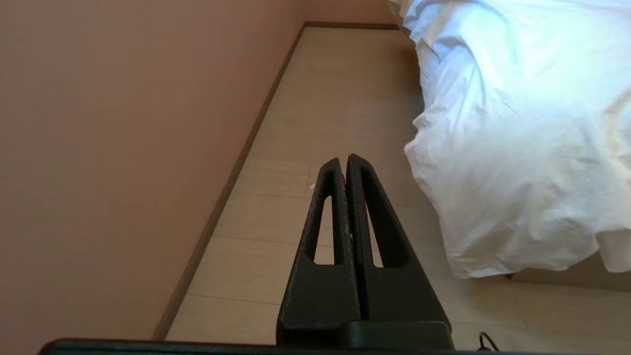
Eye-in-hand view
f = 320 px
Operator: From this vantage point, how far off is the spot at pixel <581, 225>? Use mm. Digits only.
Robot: 474
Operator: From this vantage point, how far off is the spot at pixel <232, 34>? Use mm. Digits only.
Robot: 1036
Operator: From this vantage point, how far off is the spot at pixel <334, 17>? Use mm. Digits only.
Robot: 2470
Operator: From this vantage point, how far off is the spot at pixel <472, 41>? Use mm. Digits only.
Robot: 694
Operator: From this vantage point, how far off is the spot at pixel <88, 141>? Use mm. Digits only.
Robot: 489
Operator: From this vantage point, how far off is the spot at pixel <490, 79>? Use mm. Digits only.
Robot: 595
